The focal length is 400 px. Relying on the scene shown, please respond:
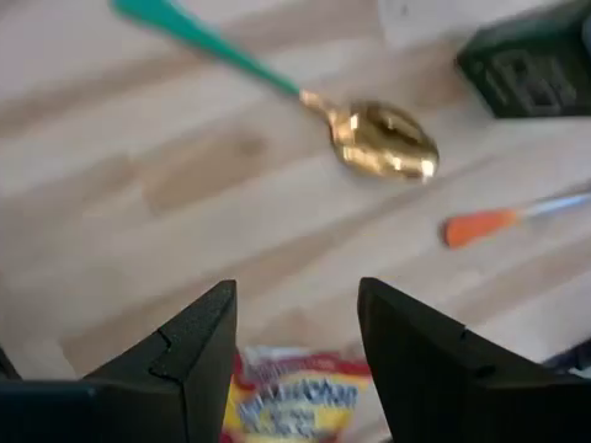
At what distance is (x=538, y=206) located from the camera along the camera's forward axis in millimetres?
308

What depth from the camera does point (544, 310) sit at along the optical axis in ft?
1.114

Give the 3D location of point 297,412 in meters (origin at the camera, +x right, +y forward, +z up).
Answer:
(0.001, 0.235, -0.113)

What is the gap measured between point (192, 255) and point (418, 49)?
189 millimetres

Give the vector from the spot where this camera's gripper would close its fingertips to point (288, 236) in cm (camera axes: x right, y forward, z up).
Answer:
(-0.6, 15.1, 1.0)

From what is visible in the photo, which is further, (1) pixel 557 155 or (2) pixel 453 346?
(1) pixel 557 155

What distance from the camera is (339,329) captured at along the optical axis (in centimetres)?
29.0

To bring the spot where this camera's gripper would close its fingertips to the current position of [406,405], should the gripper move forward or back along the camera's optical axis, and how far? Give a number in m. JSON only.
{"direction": "back", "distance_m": 0.029}

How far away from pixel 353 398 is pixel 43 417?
248 mm

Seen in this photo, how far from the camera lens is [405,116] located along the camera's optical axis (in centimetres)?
25.1

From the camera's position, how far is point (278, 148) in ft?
0.801

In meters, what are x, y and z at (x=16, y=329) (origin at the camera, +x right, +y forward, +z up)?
(-0.169, 0.226, -0.065)

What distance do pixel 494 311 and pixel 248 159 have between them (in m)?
0.230

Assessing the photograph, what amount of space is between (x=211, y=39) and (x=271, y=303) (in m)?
0.167

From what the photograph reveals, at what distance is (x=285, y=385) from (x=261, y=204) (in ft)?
0.359

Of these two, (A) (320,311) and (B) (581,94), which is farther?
(A) (320,311)

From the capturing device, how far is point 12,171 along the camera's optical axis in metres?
0.205

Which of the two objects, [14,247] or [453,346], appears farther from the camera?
[14,247]

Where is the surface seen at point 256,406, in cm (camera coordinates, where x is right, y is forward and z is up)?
(-2.2, 21.8, -10.3)

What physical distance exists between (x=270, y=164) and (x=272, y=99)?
0.126 ft

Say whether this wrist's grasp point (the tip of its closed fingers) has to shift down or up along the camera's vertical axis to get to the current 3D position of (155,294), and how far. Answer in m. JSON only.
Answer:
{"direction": "down", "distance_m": 0.026}

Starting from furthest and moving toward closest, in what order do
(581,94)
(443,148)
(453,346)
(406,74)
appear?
(443,148), (406,74), (581,94), (453,346)

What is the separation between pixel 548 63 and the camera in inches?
8.33

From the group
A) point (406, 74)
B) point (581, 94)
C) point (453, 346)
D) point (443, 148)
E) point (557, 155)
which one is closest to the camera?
point (453, 346)

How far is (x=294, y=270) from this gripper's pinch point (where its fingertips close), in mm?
159

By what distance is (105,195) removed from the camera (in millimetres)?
222

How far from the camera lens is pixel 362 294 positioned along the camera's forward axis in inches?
4.09
